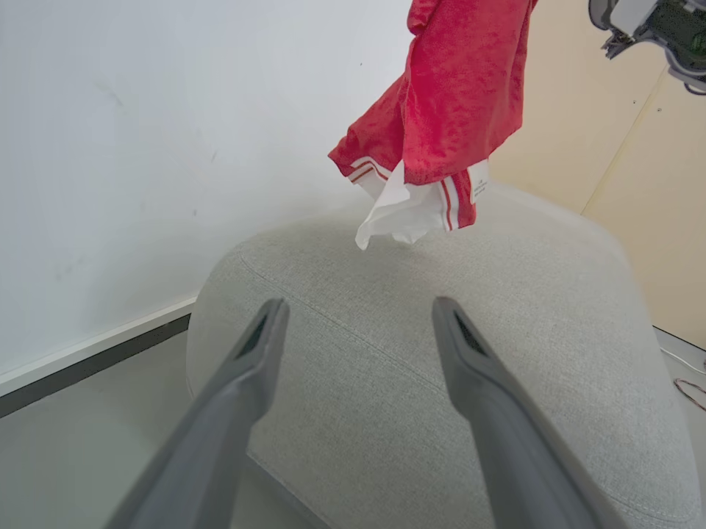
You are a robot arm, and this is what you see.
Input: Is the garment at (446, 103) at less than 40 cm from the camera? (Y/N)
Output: Y
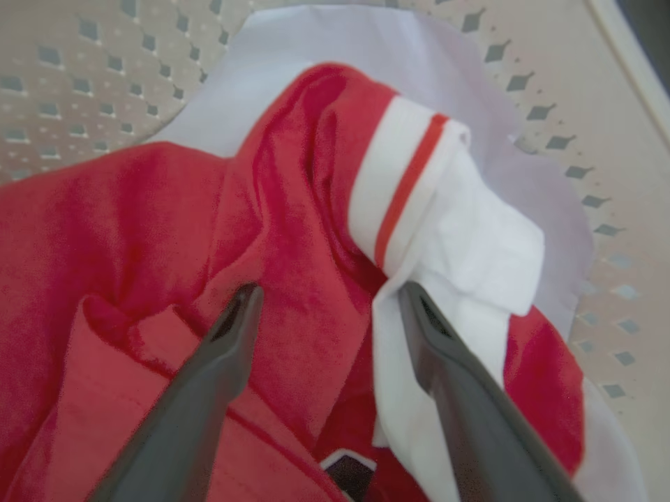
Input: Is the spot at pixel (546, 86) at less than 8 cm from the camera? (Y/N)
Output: N
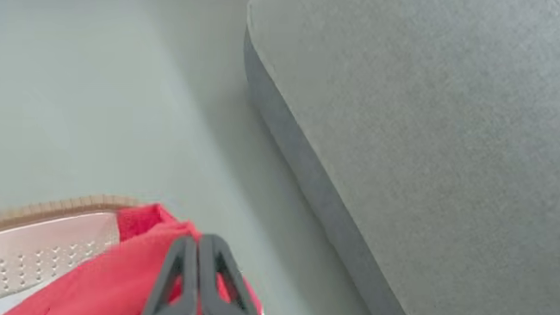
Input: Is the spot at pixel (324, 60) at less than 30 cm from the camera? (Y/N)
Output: N
